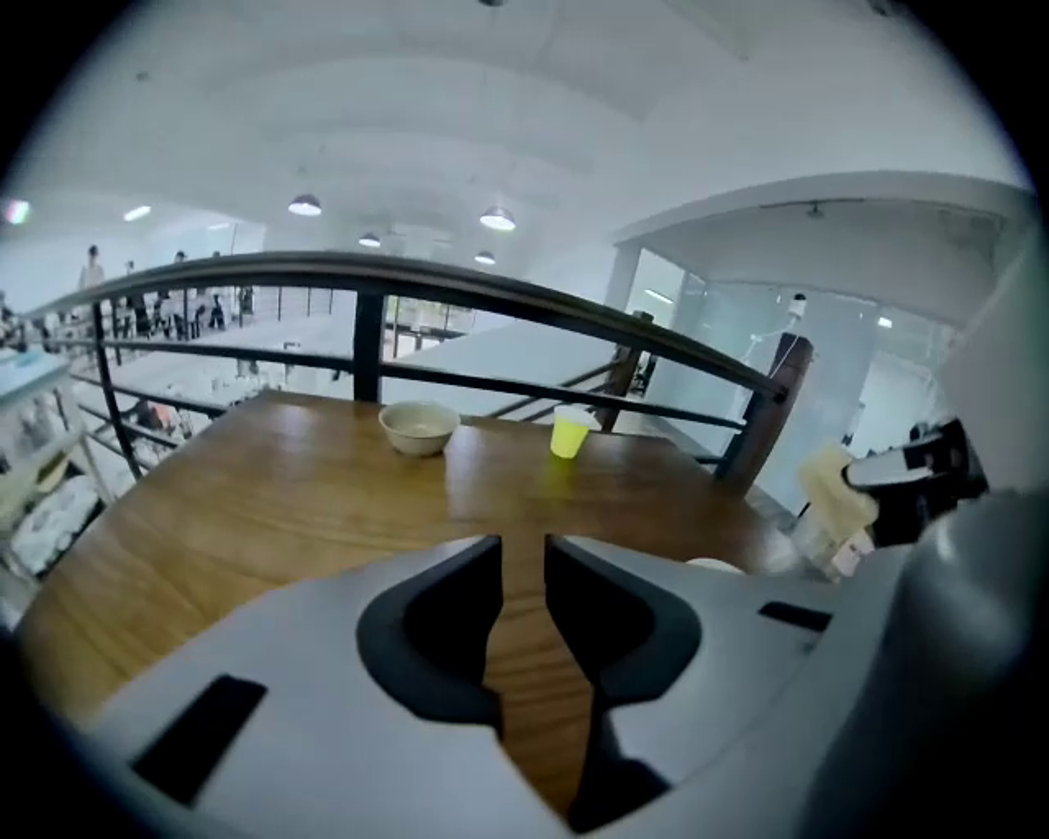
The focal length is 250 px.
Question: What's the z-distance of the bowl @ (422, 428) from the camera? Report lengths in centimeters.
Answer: Its depth is about 40.9 cm.

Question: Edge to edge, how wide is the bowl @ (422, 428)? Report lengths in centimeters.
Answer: 11.1 cm wide.

